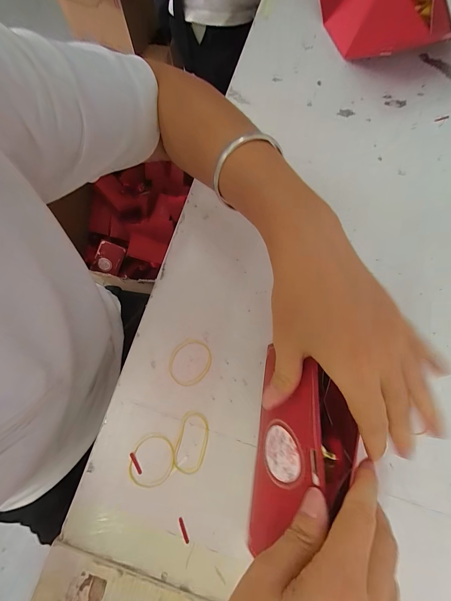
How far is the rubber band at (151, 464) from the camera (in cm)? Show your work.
Edge pixels: (151, 433), (151, 488)
Actual size ≈ 4.8 cm
Size in the image = 488 - 433 = 55 px
Focal length ≈ 270 px
Distance from the camera = focal length * actual size / size in the image = 270 * 4.8 / 55 = 23.6 cm
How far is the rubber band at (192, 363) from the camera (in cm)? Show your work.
Edge pixels: (190, 339), (190, 386)
Actual size ≈ 4.5 cm
Size in the image = 386 - 339 = 47 px
Distance from the camera = focal length * actual size / size in the image = 270 * 4.5 / 47 = 25.9 cm
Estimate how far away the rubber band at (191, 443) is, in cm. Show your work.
Edge pixels: (200, 413), (182, 473)
Actual size ≈ 5.5 cm
Size in the image = sqrt((200 - 182)^2 + (473 - 413)^2) = 63 px
Distance from the camera = focal length * actual size / size in the image = 270 * 5.5 / 63 = 23.6 cm
